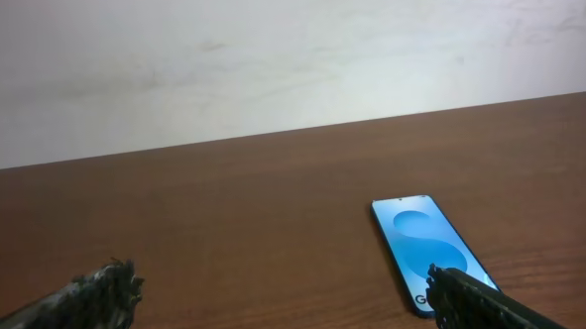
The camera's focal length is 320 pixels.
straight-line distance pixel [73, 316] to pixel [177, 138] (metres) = 0.58
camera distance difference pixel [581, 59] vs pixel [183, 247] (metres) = 0.27
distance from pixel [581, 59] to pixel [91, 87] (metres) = 0.93
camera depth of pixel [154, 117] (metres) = 0.59
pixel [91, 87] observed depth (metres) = 0.55
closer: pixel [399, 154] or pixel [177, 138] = pixel [399, 154]
